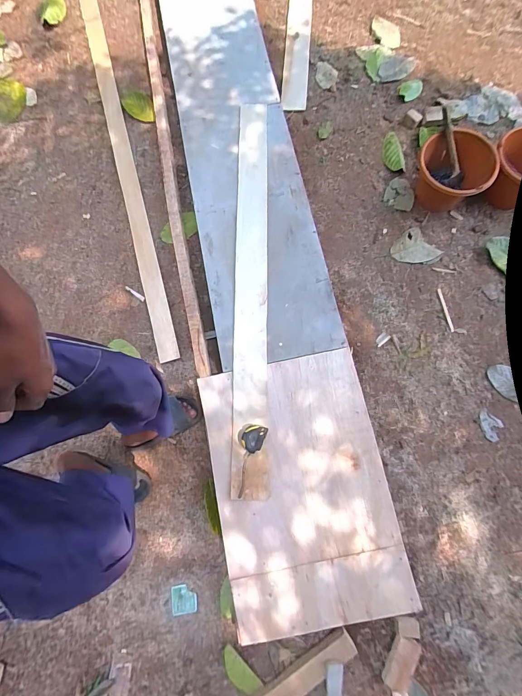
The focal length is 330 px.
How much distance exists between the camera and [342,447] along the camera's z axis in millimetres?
949

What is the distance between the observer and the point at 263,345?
1.031m

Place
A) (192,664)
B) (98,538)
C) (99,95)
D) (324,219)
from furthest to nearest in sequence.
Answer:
(99,95), (324,219), (192,664), (98,538)

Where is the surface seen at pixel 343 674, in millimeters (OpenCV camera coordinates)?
(223, 885, 882)

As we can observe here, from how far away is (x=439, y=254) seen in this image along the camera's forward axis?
1.155 meters

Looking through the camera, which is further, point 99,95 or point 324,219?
point 99,95

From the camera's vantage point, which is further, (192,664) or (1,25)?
(1,25)

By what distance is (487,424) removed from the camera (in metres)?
1.029

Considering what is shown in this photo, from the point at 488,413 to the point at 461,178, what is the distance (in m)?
0.814

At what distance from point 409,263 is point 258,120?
0.781 metres

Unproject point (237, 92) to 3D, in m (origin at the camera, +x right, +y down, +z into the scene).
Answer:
(-0.091, -0.980, 1.249)

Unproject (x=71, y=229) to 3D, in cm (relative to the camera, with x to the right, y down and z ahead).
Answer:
(-72.4, -45.4, 124.4)

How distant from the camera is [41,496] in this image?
1.752 feet

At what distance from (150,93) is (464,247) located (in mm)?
1378

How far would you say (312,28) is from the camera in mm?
1455

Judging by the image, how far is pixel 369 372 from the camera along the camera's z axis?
1.079 meters

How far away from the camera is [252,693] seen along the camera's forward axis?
87.0 cm

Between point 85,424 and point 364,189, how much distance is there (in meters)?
1.218

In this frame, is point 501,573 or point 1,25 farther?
point 1,25

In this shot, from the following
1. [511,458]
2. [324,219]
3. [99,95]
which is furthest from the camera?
[99,95]

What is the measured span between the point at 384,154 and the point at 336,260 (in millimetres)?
488

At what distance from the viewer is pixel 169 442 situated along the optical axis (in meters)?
1.047

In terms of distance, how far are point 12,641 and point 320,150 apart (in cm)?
193.0
